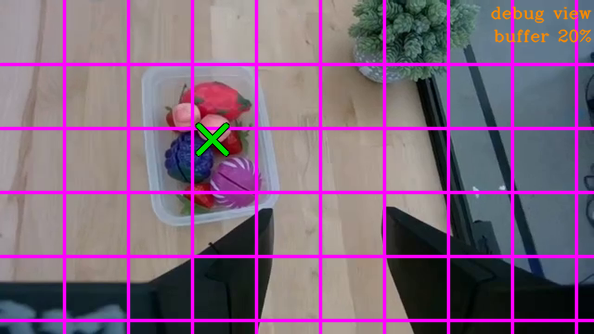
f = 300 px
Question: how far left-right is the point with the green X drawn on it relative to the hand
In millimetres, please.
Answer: left: 100

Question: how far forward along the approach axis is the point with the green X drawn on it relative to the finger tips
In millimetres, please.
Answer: 205

